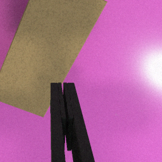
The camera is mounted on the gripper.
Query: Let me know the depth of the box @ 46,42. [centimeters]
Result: 15.5 cm
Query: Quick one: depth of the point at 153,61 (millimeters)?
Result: 212 mm
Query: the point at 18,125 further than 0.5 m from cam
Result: no
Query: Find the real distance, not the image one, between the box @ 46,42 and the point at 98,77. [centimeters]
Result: 7.7 cm
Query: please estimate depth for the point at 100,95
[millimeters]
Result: 222 mm
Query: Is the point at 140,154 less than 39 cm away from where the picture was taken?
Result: yes
